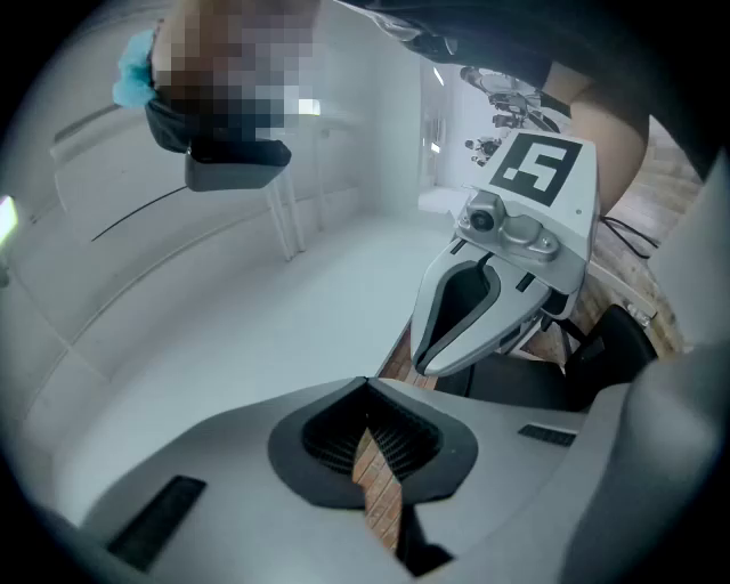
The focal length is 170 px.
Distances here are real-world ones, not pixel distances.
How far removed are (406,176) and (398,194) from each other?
30.7cm

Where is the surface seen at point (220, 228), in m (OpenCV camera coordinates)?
(-1.307, -0.588, 1.239)

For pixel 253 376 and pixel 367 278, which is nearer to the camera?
pixel 253 376

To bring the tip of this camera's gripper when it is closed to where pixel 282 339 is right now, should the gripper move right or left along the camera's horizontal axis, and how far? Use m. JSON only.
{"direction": "left", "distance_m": 0.494}

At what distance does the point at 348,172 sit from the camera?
2.375 meters

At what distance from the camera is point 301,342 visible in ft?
3.045

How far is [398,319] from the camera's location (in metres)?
1.050

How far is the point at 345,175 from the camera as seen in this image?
233.5 centimetres

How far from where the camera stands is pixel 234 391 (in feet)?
2.233

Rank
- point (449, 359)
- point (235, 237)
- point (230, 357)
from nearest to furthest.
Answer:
1. point (449, 359)
2. point (230, 357)
3. point (235, 237)

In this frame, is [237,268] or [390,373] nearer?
[390,373]

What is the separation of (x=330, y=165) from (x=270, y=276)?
177.6cm

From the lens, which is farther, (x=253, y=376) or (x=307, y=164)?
(x=307, y=164)

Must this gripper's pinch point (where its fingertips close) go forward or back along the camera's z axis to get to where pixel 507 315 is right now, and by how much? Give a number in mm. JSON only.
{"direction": "back", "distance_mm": 20}

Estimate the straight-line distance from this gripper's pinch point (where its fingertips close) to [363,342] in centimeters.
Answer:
84.9

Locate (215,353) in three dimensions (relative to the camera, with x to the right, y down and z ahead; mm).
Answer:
(-927, 371, 835)

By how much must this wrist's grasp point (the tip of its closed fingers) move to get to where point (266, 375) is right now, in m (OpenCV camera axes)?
(-0.515, 0.373, 0.657)

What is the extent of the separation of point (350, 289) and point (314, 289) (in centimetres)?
28.2

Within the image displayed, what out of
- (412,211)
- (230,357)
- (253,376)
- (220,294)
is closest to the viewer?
(253,376)

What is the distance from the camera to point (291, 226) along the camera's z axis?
1.673 metres

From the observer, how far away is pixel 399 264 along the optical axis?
1.543 metres

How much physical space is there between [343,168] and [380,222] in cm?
103.6

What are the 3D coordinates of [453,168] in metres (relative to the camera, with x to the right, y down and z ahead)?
(2.504, -3.544, 3.917)

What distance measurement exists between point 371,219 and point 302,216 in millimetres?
1076

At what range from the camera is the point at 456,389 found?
28.33 inches

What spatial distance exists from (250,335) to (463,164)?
19.199 ft

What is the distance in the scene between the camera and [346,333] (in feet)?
3.206
